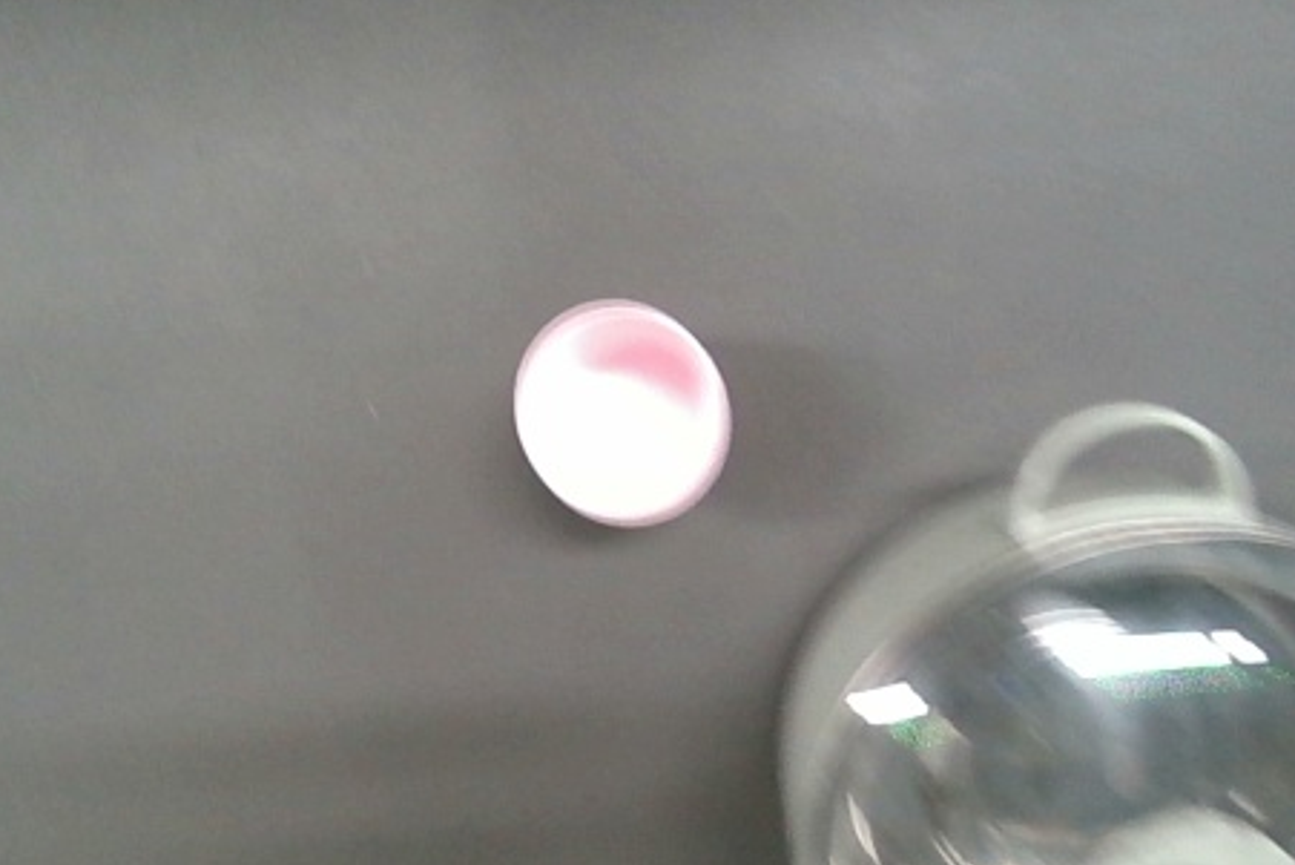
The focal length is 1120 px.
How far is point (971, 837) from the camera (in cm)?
48.0
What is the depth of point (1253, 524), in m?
0.35
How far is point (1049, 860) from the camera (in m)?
0.48
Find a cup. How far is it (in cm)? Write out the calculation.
Pixel: (618, 418)
Opposite edges: (623, 300), (623, 527)
Apparent span = 527 - 300 = 227 px
Actual span ≈ 8.9 cm
Distance from the camera = focal length · actual span / apparent span = 1120 · 8.9 / 227 = 43.9 cm
